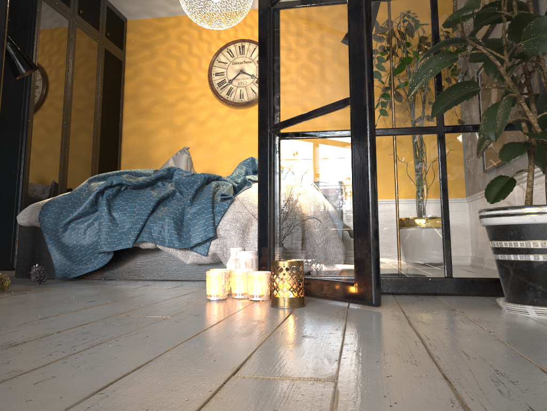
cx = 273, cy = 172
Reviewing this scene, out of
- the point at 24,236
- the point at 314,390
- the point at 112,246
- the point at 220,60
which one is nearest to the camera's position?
the point at 314,390

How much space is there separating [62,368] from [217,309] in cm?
70

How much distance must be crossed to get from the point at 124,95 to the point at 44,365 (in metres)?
4.64

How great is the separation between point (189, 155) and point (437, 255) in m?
2.60

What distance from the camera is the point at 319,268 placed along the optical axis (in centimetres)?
162

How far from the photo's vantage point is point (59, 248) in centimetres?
255

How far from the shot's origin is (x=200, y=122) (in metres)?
4.90

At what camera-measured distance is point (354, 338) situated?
0.99m

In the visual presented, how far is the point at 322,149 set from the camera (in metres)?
1.66

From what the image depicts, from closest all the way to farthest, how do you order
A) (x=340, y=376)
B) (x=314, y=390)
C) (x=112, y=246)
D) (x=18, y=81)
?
(x=314, y=390) < (x=340, y=376) < (x=112, y=246) < (x=18, y=81)

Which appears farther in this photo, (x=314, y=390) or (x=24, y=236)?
(x=24, y=236)

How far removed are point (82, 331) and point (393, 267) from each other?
1.17 metres

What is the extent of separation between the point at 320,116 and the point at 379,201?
1.44 feet

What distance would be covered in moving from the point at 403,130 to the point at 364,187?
53 cm

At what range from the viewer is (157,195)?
2.57 m

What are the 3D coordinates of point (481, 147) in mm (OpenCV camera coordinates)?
(668, -81, 1517)

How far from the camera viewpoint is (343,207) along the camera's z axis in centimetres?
155

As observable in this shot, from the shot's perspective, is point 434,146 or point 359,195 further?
point 434,146

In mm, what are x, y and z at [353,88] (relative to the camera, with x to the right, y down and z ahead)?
(261, -276, 1535)

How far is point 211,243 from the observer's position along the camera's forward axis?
2.32 meters

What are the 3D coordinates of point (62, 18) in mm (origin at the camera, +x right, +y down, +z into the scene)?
(-1804, -1318, 4036)

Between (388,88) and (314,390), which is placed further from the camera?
(388,88)

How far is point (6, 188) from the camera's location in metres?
3.53
